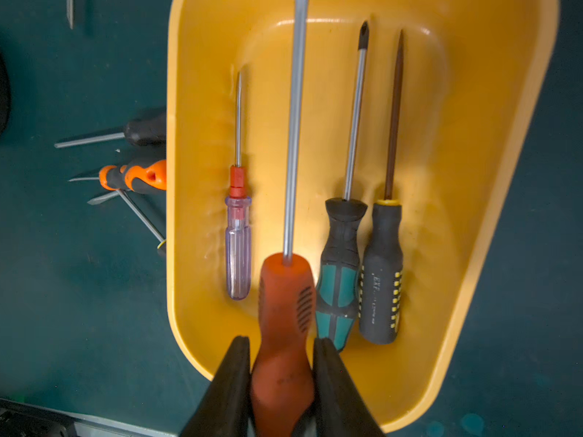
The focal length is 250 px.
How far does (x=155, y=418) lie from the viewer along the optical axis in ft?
0.916

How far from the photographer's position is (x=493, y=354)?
20.1 centimetres

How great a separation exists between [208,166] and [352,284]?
0.418 feet

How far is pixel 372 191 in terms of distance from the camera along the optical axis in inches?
7.35

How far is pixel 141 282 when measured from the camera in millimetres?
245

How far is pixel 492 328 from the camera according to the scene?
19.7cm

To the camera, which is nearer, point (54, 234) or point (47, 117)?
point (47, 117)

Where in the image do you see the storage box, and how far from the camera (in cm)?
(468, 170), 13.5 cm

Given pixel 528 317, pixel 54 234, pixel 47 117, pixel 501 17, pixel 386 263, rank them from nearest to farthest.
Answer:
pixel 501 17
pixel 386 263
pixel 528 317
pixel 47 117
pixel 54 234

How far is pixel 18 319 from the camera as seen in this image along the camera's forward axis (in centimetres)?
29.1

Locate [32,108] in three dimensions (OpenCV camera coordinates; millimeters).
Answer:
(-268, -106, 228)

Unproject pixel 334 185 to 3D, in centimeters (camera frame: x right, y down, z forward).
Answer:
(3.2, -2.3, 19.0)

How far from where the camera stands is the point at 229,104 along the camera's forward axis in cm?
17.9

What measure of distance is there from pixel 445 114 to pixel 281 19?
0.409 feet

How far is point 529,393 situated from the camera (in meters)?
0.202

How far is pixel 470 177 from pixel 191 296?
0.183 meters

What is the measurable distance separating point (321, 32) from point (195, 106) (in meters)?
0.100

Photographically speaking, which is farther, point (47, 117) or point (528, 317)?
point (47, 117)
